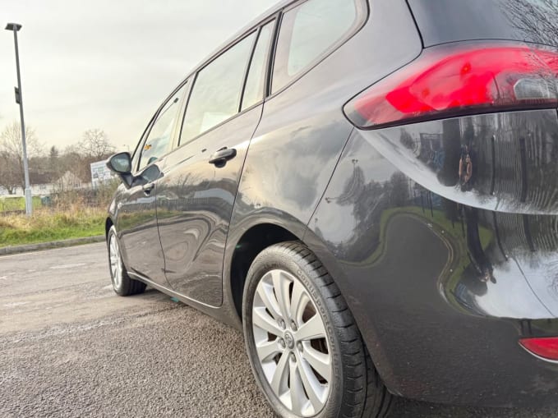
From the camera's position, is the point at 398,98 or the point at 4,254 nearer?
the point at 398,98

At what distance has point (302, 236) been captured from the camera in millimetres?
1511

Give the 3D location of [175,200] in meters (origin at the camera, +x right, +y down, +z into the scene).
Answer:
(-0.59, -0.05, 2.53)

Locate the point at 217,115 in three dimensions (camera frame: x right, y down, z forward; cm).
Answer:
(-34, -51, 244)

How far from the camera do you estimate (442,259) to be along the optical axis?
1.19 meters

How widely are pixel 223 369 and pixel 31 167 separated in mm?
37774

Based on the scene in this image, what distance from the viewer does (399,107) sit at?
4.17ft

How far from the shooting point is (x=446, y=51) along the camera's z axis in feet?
4.12

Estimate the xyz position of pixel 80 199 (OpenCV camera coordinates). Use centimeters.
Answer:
(-757, -38, 1699)

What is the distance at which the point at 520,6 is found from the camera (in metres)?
1.36

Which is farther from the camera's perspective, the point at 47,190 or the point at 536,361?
the point at 47,190

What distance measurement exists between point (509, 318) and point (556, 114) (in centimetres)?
55

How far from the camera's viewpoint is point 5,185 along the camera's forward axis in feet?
117

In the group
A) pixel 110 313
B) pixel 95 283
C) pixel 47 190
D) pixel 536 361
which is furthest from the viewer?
pixel 47 190

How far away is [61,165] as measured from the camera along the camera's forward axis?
28471 mm

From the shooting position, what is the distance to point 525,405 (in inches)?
46.8

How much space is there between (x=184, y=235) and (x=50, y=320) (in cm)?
192

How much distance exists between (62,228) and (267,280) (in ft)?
44.2

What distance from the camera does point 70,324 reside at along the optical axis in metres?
3.39

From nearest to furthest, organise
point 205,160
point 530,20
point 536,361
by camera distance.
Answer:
point 536,361 → point 530,20 → point 205,160

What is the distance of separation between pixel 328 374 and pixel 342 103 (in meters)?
0.89

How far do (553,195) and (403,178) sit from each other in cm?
38
